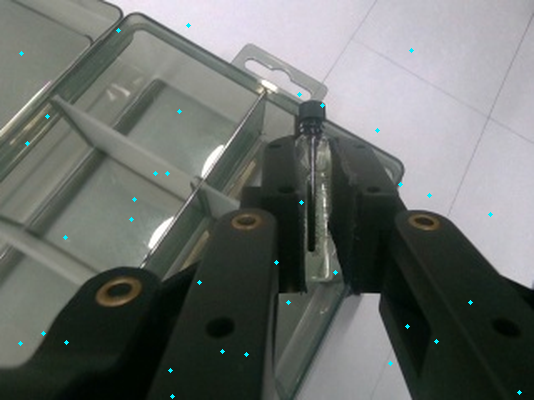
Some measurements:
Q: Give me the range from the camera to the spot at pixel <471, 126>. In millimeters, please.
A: About 198 millimetres
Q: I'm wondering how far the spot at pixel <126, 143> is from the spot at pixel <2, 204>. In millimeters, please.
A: About 73 millimetres
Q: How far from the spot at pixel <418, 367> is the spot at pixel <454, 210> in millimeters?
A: About 134 millimetres
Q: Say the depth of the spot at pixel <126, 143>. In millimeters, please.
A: About 137 millimetres
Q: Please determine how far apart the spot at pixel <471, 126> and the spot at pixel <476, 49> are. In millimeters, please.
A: About 55 millimetres
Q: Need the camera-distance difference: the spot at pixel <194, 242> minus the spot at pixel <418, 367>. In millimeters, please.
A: About 95 millimetres
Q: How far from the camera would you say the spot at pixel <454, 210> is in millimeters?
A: About 182 millimetres
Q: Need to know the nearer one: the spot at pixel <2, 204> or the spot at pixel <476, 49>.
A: The spot at pixel <2, 204>
